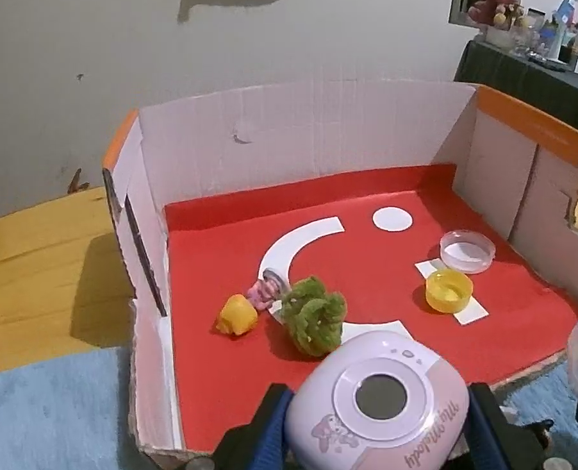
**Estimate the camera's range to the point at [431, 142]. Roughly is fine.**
0.32 metres

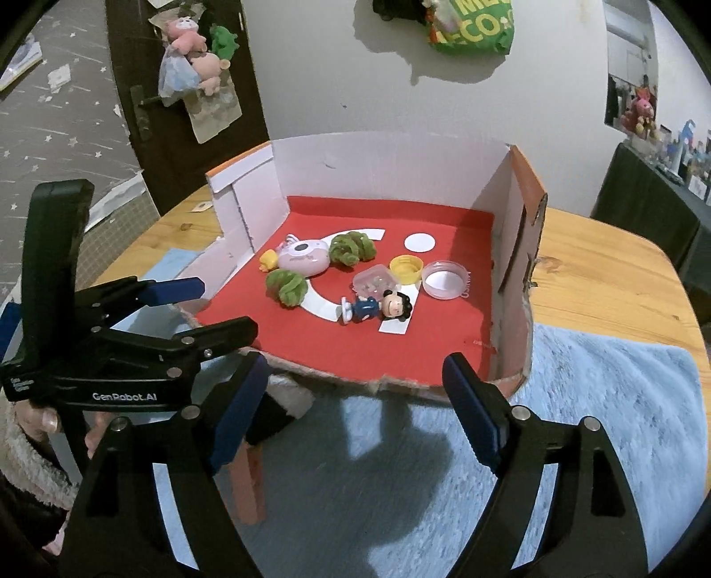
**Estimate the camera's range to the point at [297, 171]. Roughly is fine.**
0.32 metres

